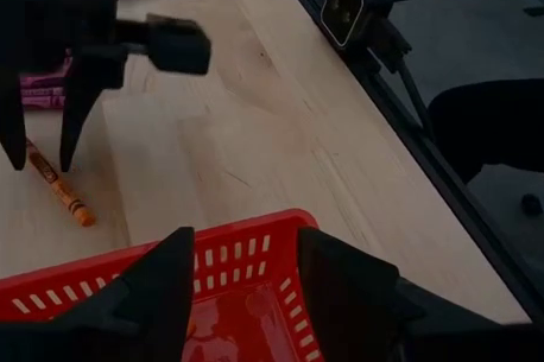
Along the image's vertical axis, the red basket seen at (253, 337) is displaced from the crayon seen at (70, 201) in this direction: down.
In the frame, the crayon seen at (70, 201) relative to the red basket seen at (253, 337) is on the left.
